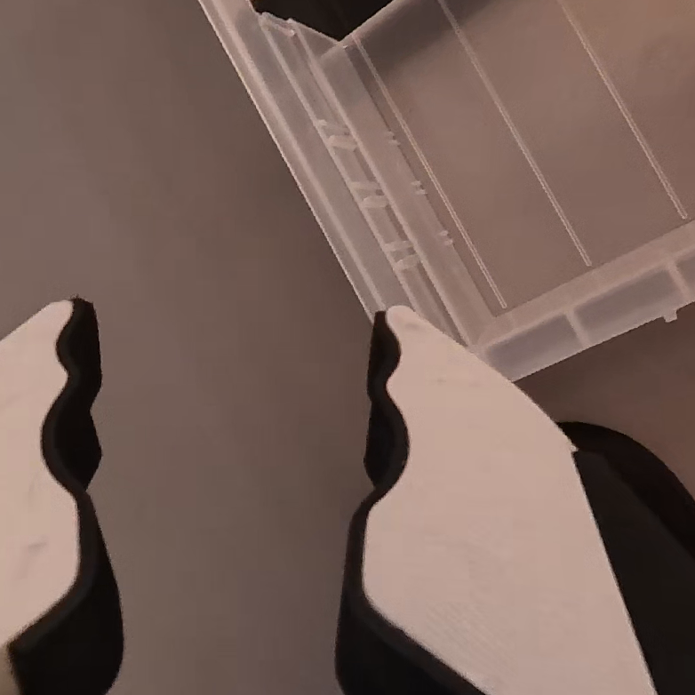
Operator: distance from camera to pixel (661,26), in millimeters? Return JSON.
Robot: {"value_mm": 274}
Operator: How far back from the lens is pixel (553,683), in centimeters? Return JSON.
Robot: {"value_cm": 6.9}
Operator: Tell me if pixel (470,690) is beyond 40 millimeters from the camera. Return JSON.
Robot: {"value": true}
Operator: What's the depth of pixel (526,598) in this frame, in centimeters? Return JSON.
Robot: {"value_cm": 7.7}
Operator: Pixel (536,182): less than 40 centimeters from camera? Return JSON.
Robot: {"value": true}
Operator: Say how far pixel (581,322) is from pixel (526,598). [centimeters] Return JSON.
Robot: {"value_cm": 18.9}
